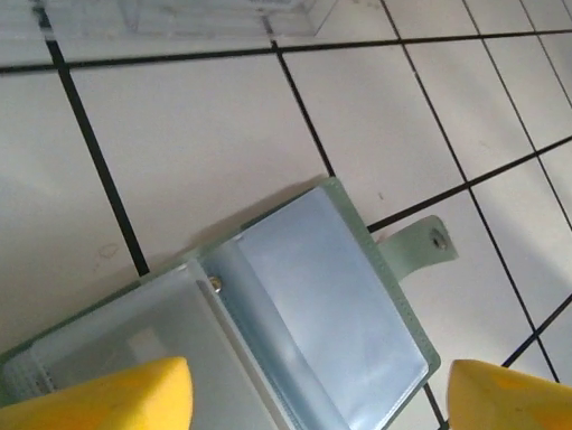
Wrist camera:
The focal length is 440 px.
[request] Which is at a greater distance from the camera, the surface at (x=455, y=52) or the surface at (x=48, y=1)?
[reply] The surface at (x=455, y=52).
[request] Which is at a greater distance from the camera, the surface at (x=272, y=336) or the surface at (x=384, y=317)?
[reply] The surface at (x=384, y=317).
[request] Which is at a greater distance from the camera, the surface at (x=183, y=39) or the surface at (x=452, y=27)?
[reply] The surface at (x=452, y=27).
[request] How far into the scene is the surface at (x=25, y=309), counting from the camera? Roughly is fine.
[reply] 14 cm.
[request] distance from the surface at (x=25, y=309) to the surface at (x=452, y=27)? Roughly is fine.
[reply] 31 cm.
